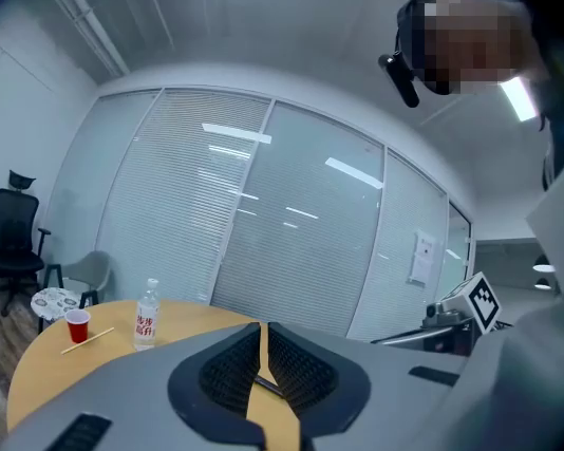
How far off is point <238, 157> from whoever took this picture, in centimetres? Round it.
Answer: 110
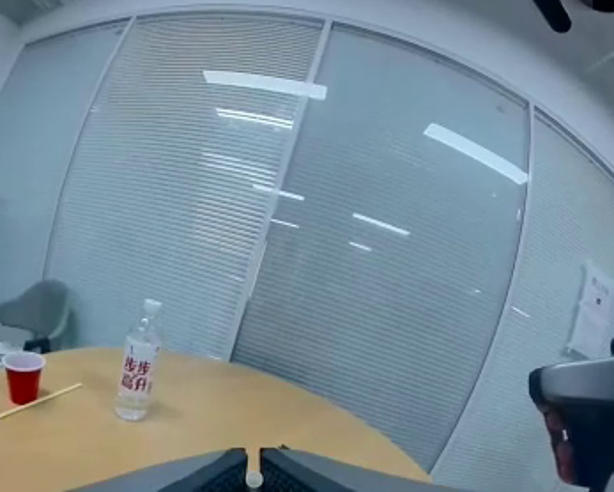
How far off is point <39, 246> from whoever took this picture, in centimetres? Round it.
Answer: 100
